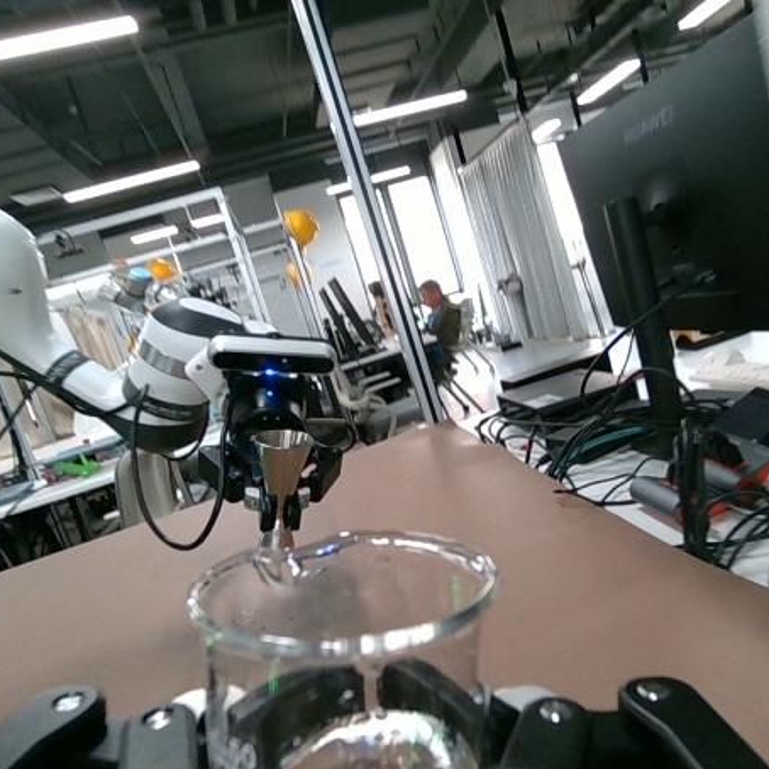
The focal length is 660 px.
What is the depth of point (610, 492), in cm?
77.7
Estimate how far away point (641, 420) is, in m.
0.897
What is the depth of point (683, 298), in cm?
85.5
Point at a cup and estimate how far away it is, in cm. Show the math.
Position in the image: (349, 702)
Opposite edges: (209, 672), (476, 672)
Size in pixels = 476 - 209 = 267 px
Actual size ~ 4.3 cm
Depth = focal length * actual size / size in pixels = 660 * 4.3 / 267 = 10.6 cm
